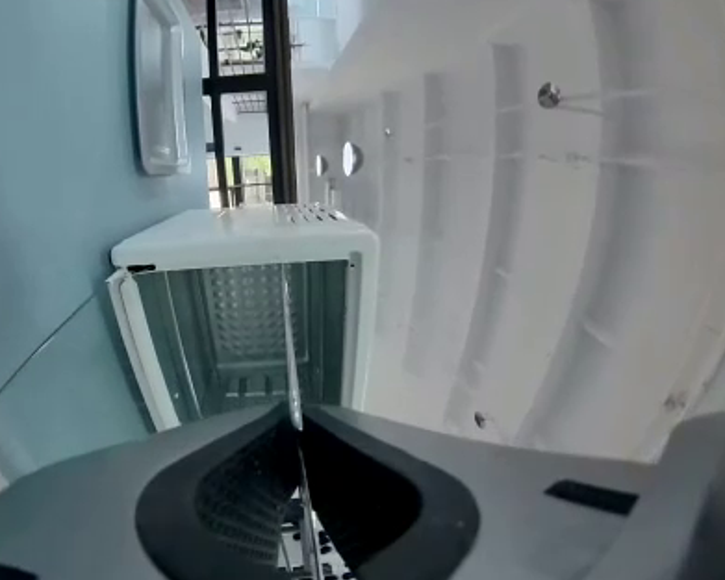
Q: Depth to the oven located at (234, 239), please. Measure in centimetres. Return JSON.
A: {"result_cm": 22.4}
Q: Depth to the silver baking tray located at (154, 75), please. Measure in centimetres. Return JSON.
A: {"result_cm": 28.4}
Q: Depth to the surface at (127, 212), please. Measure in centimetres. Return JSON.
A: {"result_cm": 24.7}
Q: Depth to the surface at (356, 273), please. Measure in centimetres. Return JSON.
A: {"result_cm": 27.3}
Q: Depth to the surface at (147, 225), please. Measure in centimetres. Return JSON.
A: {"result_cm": 30.3}
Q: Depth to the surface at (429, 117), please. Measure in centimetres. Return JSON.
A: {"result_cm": 408.2}
